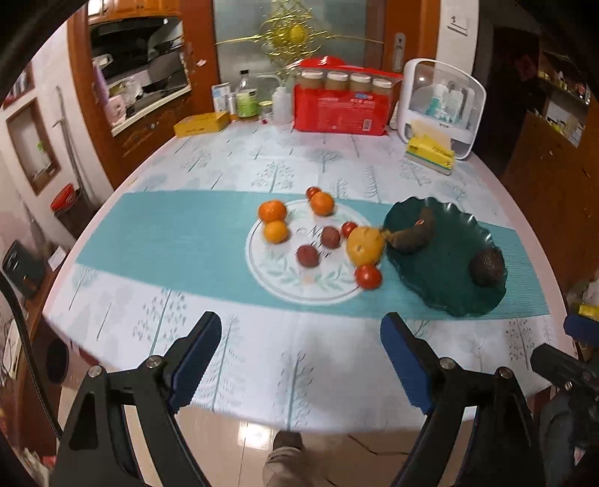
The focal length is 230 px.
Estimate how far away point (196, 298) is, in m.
0.28
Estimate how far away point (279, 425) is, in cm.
19.0
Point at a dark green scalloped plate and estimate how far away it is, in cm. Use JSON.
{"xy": [442, 292], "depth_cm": 27.6}
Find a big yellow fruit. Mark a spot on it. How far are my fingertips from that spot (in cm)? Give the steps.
Where the fingertips would meet: at (297, 314), depth ~ 13.1 cm
Big yellow fruit: at (365, 245), depth ~ 28.5 cm
Ahead = object depth - fingertip depth = 28.5 - 13.1 = 15.4 cm
Right of the fingertips ~ 8.6 cm
Down from the fingertips ~ -4.5 cm
Total distance = sqrt(ahead**2 + right**2 + down**2) = sqrt(15.4**2 + 8.6**2 + (-4.5)**2) = 18.2 cm
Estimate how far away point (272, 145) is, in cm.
56.2
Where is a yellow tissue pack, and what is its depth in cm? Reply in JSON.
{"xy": [431, 154], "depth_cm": 48.4}
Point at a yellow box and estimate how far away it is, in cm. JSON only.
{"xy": [202, 124], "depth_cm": 63.4}
